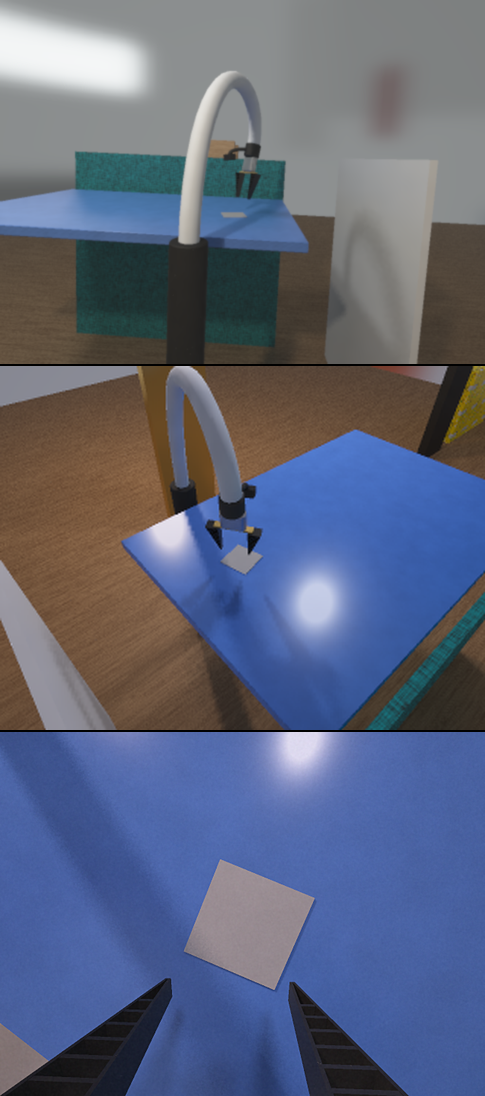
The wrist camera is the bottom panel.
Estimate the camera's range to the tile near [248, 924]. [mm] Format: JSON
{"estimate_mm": 200}
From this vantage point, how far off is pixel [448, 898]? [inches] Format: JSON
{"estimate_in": 7.5}
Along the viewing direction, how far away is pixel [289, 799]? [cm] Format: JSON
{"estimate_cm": 19.4}
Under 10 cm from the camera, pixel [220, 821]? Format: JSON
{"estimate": false}
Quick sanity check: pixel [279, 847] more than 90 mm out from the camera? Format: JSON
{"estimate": true}
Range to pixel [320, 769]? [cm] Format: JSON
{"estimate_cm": 19.1}
